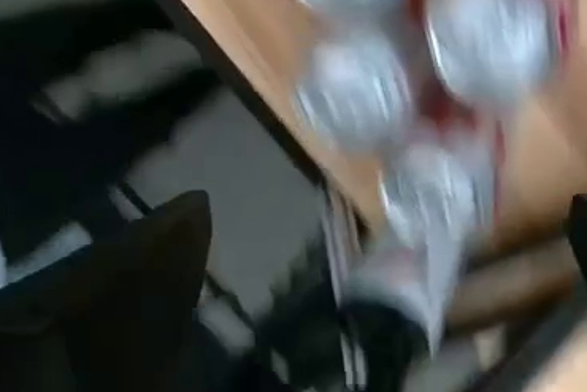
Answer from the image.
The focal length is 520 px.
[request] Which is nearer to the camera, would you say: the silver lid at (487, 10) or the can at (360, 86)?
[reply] The silver lid.
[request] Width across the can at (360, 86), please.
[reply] 63 mm.
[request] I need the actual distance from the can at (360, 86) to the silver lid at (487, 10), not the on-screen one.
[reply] 71 mm.
